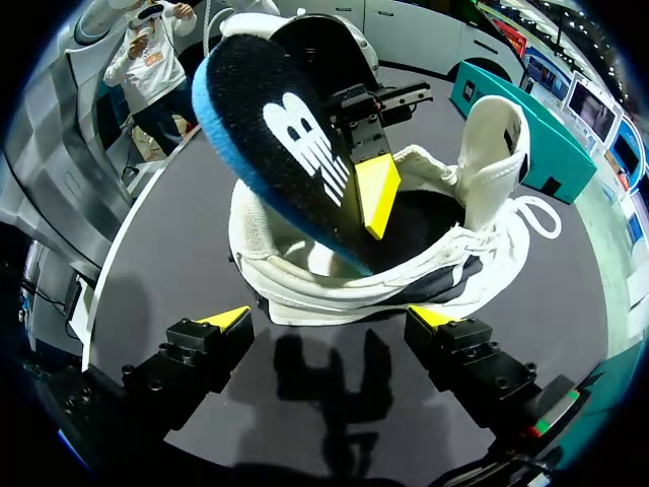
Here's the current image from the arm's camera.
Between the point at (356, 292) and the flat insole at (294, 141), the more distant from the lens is the point at (356, 292).
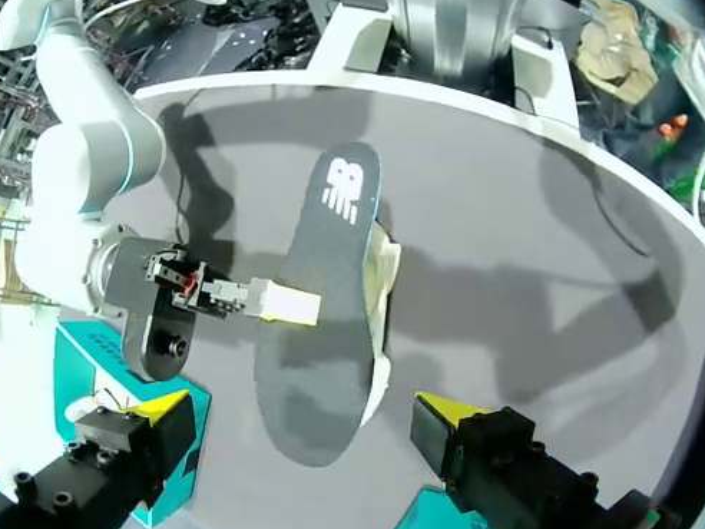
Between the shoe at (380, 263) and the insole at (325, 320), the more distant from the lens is the shoe.
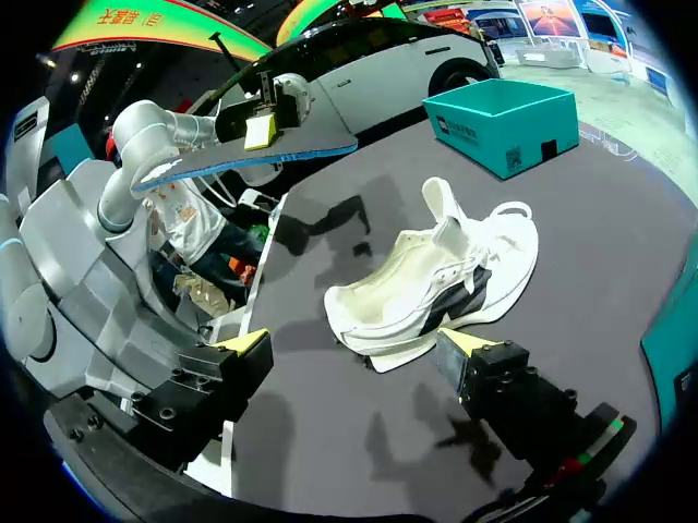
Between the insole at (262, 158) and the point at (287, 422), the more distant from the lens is the point at (287, 422).
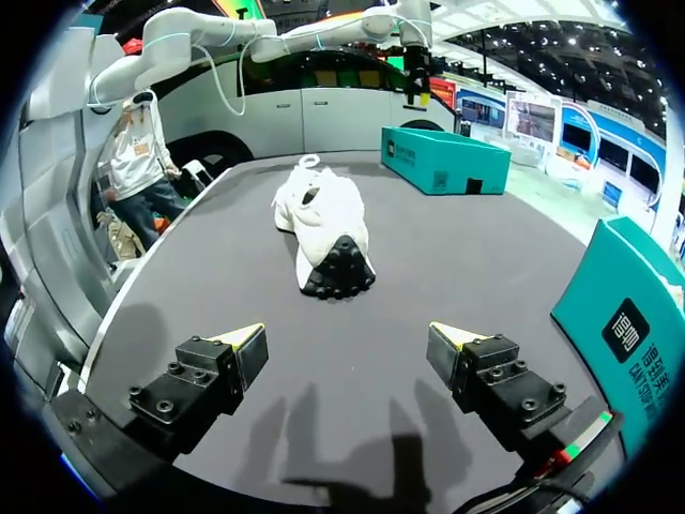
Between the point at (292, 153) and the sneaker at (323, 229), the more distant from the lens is the point at (292, 153).
